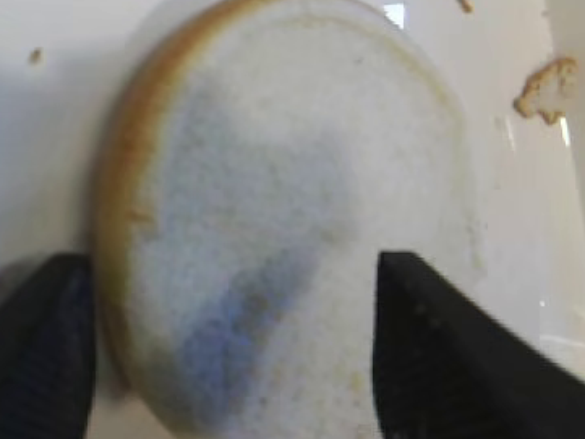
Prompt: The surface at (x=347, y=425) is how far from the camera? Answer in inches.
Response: About 6.3 inches

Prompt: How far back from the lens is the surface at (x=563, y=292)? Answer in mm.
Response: About 222 millimetres

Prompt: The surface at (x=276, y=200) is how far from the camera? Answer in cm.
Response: About 14.2 centimetres

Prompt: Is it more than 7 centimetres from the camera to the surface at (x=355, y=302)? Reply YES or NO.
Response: YES

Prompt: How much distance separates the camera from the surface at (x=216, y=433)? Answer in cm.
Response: About 13.9 centimetres

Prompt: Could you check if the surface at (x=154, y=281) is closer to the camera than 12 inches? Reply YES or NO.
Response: YES

